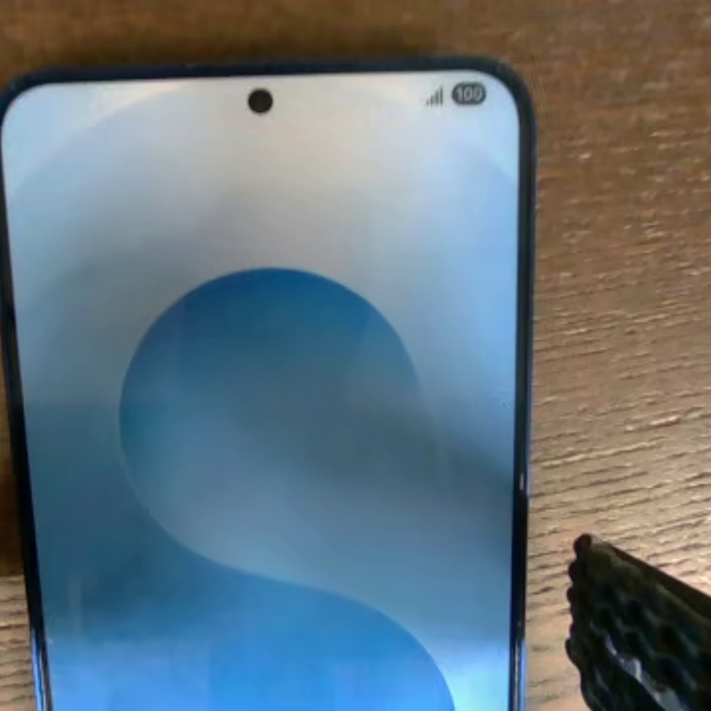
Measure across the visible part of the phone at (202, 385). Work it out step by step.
Actual size ≈ 7.6 cm
Endpoints: (6, 385), (528, 385)
Size in the image = 528 - 6 = 522 px
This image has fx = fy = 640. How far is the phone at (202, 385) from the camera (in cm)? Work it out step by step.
Distance = focal length * actual size / size in the image = 640 * 7.6 / 522 = 9.3 cm
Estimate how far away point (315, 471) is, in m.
0.095
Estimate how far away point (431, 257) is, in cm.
9.2
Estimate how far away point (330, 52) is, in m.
0.096
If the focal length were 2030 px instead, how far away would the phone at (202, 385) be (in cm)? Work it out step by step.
Distance = focal length * actual size / size in the image = 2030 * 7.6 / 522 = 29.6 cm
